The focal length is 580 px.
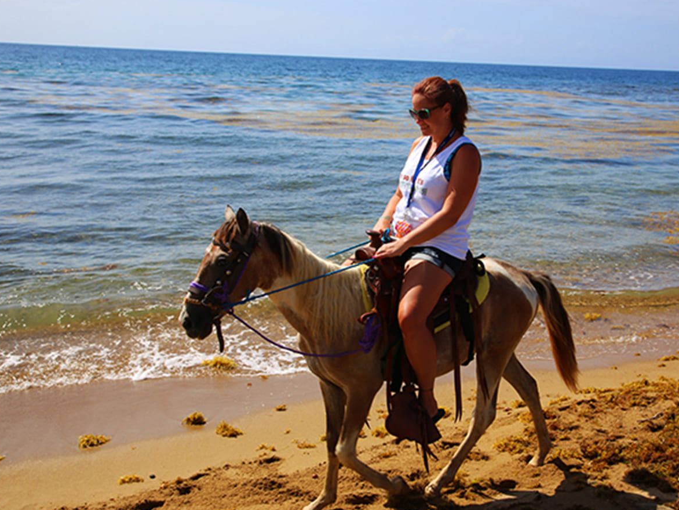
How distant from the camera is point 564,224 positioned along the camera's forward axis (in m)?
13.2

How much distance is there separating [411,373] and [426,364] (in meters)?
0.15

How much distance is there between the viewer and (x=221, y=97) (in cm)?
4281

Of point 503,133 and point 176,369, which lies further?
point 503,133

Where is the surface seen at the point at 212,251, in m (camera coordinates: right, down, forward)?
(-0.75, -0.02, 3.50)

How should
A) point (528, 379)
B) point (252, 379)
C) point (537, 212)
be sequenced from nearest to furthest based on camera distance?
1. point (528, 379)
2. point (252, 379)
3. point (537, 212)

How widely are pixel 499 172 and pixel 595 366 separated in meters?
13.4

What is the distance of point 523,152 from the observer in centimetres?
2313

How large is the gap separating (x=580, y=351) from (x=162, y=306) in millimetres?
5778

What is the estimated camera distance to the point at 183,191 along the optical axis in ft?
51.5

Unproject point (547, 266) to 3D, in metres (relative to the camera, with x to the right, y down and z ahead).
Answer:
(3.79, 0.20, 10.41)

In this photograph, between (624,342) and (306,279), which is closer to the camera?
(306,279)

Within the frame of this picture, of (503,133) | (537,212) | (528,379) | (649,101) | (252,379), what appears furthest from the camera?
(649,101)

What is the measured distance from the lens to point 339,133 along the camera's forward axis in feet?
88.7

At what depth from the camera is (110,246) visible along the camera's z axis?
11.4m

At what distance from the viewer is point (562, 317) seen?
189 inches

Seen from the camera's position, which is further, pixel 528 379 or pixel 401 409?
pixel 528 379

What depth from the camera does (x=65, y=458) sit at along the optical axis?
5126mm

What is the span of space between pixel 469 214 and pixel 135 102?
119ft

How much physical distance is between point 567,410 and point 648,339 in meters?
2.74

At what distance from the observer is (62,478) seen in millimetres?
4839

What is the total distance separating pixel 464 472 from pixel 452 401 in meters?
1.49

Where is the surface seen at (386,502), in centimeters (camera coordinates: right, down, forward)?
(34, 176, 416)
